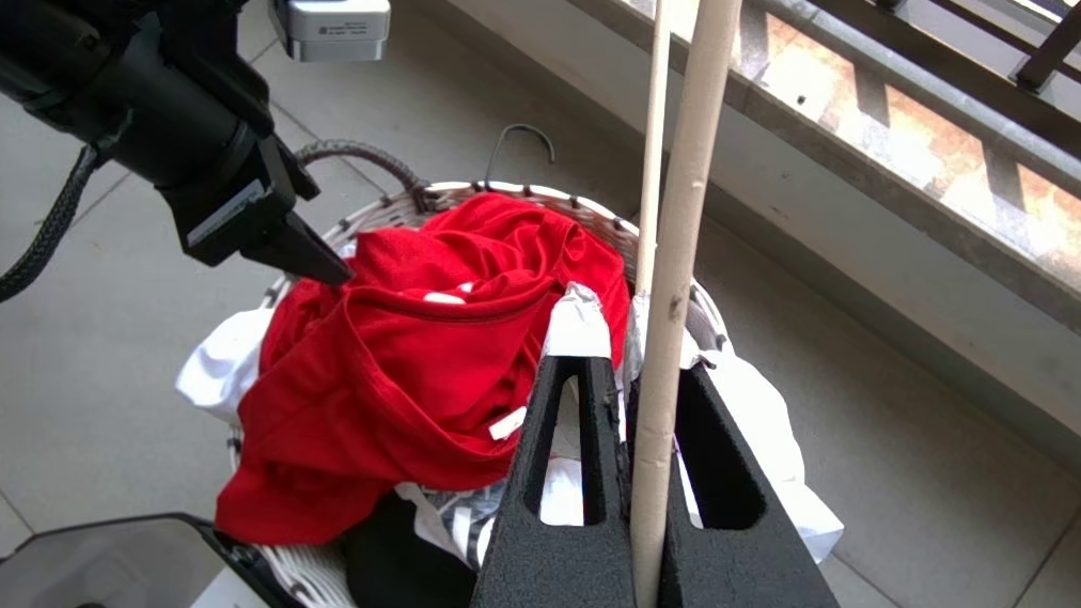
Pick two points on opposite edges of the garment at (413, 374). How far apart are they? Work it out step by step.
Actual size ~ 17.0 cm
Edge pixels: (364, 233), (454, 490)
Size in the image = sqrt((454 - 364)**2 + (490 - 233)**2) = 272 px
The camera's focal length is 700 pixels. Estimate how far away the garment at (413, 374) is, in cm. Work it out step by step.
Depth = focal length * actual size / size in the image = 700 * 17.0 / 272 = 43.8 cm
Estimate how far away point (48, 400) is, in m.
0.884
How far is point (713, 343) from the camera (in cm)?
47.9
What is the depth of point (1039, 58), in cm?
50.8
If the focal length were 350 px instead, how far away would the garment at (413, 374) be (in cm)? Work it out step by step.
Depth = focal length * actual size / size in the image = 350 * 17.0 / 272 = 21.9 cm
